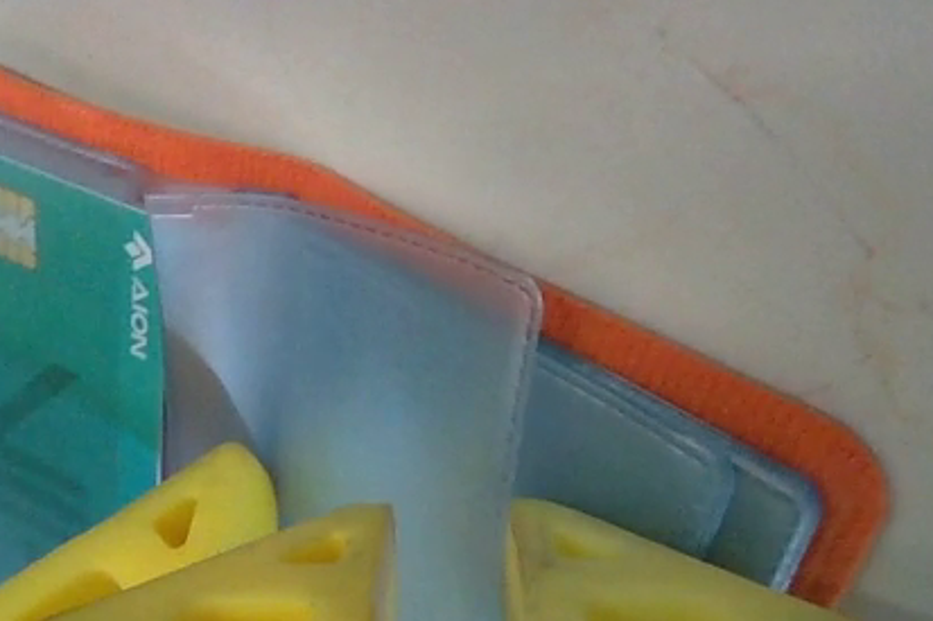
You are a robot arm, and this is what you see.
how much further does the gripper need to advance to be level with the teal credit card
In cm, please. Digits only.

3.8

How much left-right adjustment before the fingers are lined up with the teal credit card (cm)? Digits only. Positive means right.

-6.0

Am I supposed to move up or down in my camera frame to point at the teal credit card?

up

